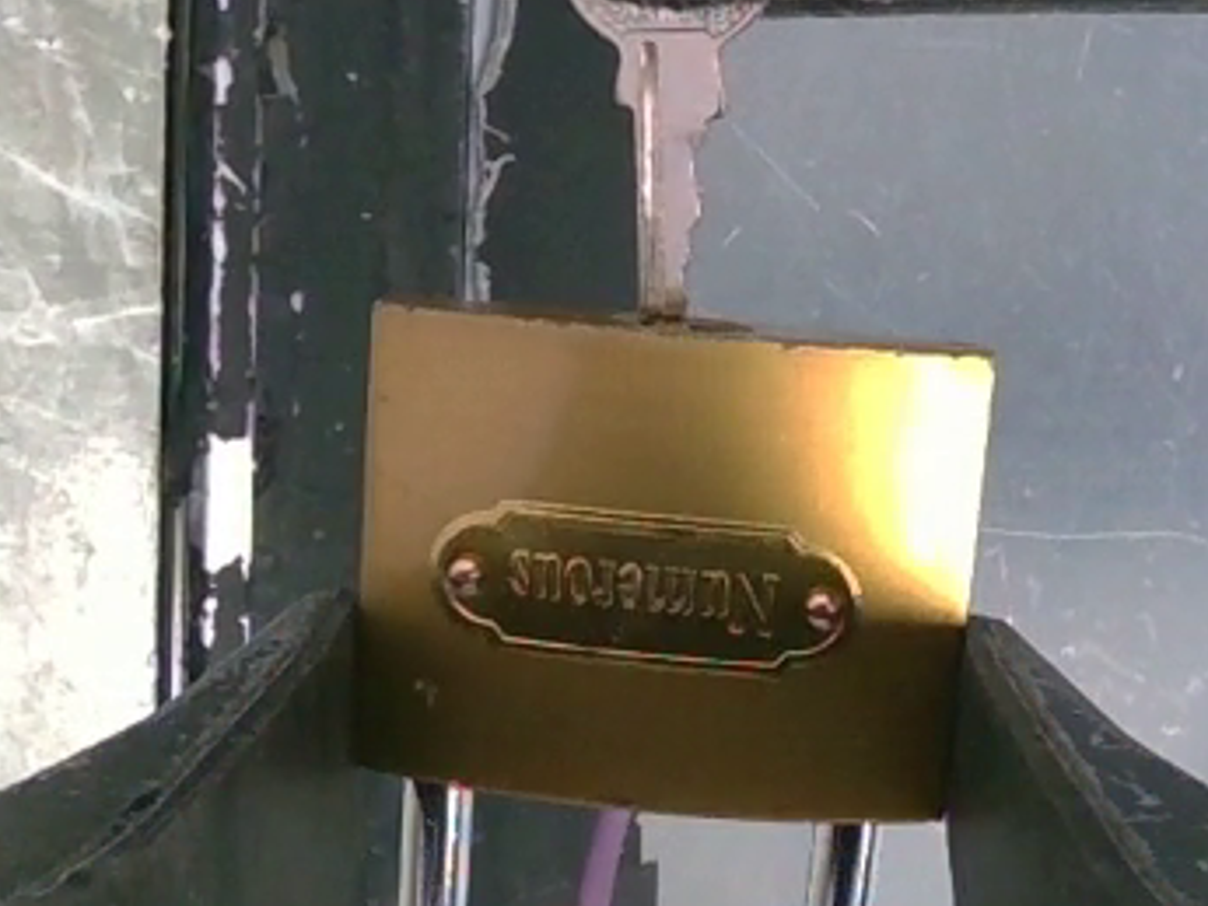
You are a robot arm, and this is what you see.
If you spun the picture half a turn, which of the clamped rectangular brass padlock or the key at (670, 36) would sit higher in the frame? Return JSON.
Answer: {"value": "the clamped rectangular brass padlock"}
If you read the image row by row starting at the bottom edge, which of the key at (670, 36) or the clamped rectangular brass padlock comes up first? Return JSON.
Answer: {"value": "the clamped rectangular brass padlock"}
